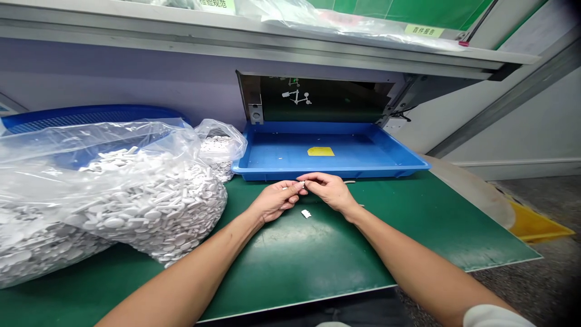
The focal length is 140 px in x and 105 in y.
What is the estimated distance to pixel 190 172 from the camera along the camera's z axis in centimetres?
23.1

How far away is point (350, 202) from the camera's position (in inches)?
11.07

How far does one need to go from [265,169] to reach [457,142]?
4.154 ft

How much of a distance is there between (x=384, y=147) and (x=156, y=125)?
0.69 metres

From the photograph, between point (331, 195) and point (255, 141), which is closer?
point (331, 195)

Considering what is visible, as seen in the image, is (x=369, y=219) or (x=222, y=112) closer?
(x=369, y=219)

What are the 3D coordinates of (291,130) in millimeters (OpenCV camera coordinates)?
(-22, -194, 650)

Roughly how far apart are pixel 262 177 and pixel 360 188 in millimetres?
287

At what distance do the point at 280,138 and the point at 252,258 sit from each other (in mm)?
506

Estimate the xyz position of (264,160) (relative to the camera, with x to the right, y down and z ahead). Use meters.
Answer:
(-0.105, -0.014, 0.478)

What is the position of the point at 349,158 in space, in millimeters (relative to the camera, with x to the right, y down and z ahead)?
(196, -25, 530)

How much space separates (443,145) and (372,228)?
1108 mm

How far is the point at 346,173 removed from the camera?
437mm

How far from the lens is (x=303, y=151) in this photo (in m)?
0.54

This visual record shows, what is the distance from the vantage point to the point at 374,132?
656mm

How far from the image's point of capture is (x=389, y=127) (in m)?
0.62

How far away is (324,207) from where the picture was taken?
356mm

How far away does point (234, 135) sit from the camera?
34.7 cm

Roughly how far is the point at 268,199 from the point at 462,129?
1206mm

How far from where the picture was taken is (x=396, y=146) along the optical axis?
53.6cm
